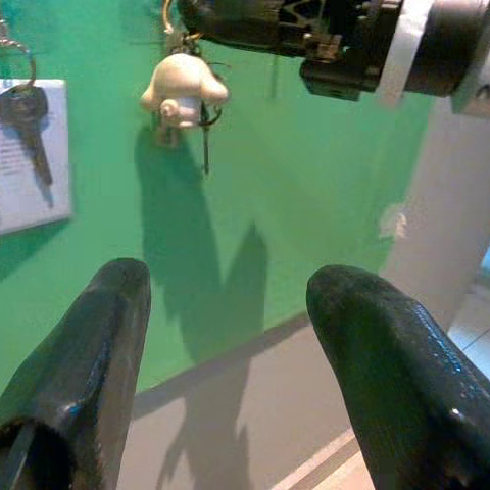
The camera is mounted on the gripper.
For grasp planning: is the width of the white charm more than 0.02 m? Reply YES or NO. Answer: YES
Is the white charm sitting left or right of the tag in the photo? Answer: Right
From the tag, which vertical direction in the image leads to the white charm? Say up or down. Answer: Up
